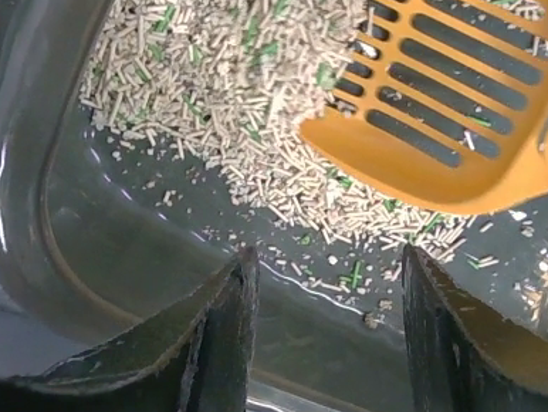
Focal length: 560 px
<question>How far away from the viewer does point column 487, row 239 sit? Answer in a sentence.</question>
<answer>Point column 487, row 239 has a depth from the camera of 10.6 in.</answer>
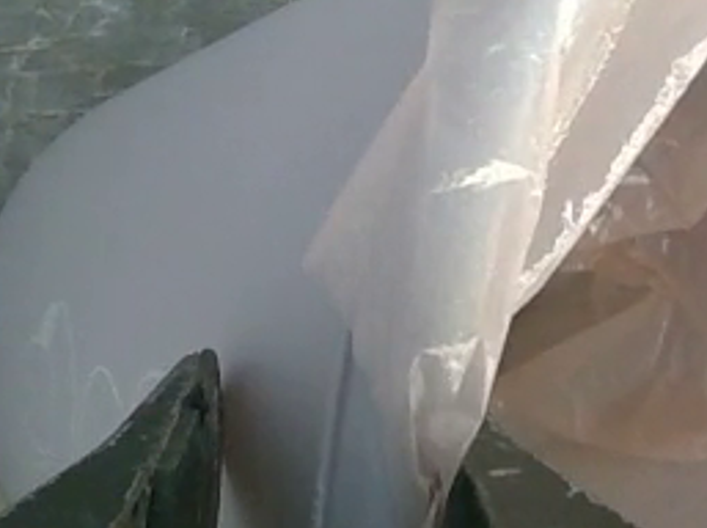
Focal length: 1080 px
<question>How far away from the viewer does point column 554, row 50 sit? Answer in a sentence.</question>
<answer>Point column 554, row 50 has a depth from the camera of 4.4 in.</answer>
